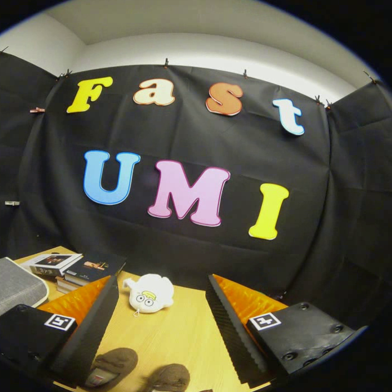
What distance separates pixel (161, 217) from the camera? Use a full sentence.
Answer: The depth of pixel (161, 217) is 82.7 centimetres.
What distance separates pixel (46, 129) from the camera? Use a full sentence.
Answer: The depth of pixel (46, 129) is 79.7 centimetres.
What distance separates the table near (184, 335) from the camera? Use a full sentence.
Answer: The depth of the table near (184, 335) is 38.3 centimetres.
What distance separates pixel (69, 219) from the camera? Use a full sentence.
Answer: The depth of pixel (69, 219) is 81.6 centimetres.
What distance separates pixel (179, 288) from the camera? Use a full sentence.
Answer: The depth of pixel (179, 288) is 67.8 centimetres.
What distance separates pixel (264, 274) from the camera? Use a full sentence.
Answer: The depth of pixel (264, 274) is 83.2 centimetres.
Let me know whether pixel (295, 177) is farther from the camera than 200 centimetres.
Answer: nope
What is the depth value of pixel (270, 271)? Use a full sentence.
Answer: Seen from the camera, pixel (270, 271) lies at a depth of 83.2 centimetres.
